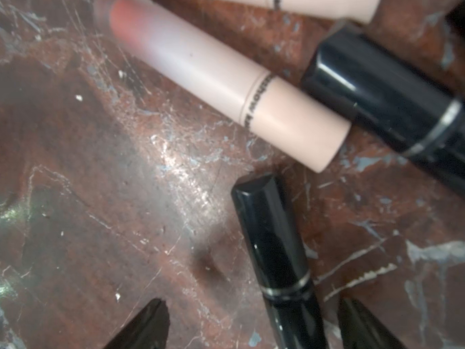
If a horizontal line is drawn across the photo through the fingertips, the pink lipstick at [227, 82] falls above it.
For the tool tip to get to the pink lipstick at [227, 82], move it 1 centimetre to the left, 8 centimetres up and 1 centimetre forward.
